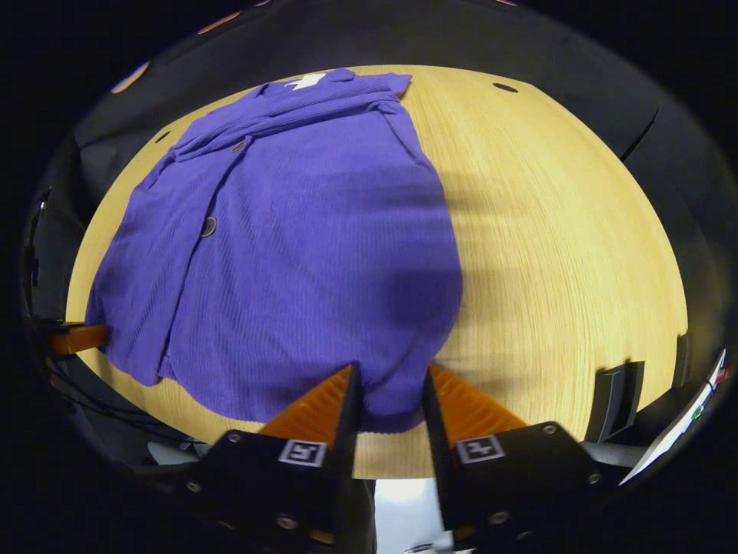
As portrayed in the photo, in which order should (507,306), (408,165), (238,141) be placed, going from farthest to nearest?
(238,141)
(408,165)
(507,306)

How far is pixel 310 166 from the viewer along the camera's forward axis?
0.629ft

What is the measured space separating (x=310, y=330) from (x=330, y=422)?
6.4cm

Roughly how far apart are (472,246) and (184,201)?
27.1cm

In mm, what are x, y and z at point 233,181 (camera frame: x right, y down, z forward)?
(-129, -102, 193)

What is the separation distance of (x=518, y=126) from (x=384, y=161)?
0.224 m

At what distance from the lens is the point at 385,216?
0.541 ft

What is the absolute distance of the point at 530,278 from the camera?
0.146 m

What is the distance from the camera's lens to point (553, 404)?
10.9 centimetres

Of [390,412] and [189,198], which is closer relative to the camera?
[390,412]

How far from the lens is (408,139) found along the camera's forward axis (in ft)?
0.647

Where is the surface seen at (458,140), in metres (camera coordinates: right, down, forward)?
(0.091, -0.164, 0.211)

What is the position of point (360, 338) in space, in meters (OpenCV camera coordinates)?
(-0.005, 0.040, 0.136)

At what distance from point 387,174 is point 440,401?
0.586 ft

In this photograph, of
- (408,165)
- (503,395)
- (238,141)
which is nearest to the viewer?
(503,395)

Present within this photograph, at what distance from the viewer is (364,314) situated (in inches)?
5.56

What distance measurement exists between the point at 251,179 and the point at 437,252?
0.582 feet

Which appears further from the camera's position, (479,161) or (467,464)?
(479,161)

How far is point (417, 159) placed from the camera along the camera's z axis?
0.601 ft

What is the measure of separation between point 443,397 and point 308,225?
14.7cm

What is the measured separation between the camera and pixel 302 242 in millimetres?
161

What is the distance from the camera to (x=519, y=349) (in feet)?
0.421

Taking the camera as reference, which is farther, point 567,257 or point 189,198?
point 189,198
